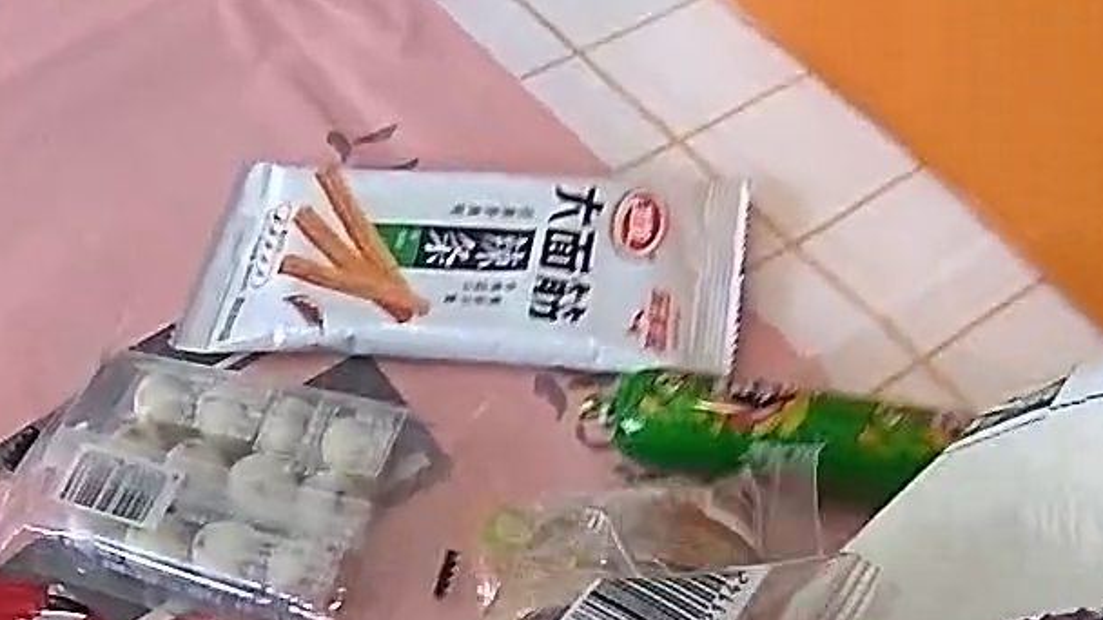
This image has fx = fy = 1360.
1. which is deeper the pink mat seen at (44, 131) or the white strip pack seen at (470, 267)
pink mat
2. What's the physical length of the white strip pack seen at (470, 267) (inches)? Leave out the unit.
5.4
